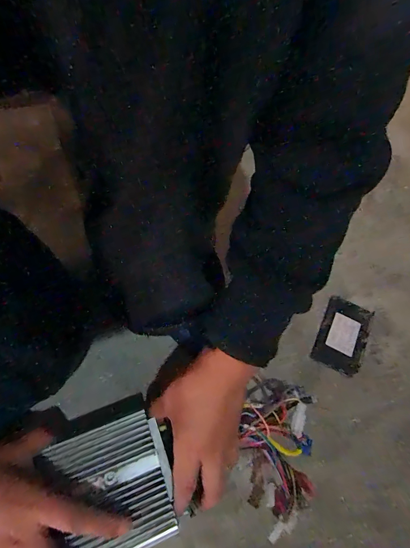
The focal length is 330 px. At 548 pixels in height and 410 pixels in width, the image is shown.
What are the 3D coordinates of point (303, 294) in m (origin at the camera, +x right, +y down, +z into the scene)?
(0.096, 0.020, 0.319)

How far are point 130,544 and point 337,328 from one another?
375 mm

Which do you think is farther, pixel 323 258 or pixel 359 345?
pixel 359 345

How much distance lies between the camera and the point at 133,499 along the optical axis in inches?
12.54

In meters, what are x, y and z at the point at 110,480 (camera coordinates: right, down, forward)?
(-0.093, 0.203, 0.324)

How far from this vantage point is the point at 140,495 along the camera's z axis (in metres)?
0.321

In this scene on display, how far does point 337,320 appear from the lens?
50.6cm

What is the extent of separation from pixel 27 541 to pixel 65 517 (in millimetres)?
30

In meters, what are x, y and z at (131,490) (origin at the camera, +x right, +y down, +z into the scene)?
(-0.072, 0.213, 0.322)

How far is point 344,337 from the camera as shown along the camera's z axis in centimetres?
49.2

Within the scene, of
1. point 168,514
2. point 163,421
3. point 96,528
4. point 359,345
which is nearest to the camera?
point 96,528

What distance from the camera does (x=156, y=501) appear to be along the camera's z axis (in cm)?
31.9

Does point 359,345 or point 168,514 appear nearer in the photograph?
point 168,514

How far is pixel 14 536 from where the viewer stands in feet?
0.847

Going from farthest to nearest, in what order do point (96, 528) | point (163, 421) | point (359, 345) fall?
1. point (359, 345)
2. point (163, 421)
3. point (96, 528)

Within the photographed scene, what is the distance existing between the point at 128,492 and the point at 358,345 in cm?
35.4

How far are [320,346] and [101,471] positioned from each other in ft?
1.092

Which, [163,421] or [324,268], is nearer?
[324,268]

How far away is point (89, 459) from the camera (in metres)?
0.330

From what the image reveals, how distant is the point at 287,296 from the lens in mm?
327

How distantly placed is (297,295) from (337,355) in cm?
21.4

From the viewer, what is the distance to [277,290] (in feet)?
1.092

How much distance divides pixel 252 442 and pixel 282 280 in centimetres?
18.2
